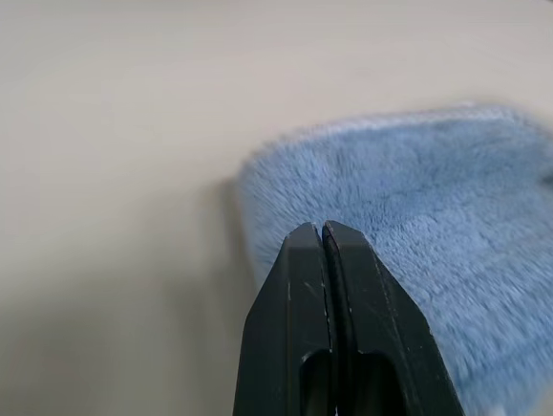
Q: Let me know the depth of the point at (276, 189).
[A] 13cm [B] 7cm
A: [A]
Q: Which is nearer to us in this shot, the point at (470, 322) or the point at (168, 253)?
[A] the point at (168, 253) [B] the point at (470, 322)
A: [B]
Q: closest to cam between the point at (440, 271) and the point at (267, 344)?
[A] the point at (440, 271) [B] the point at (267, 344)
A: [B]
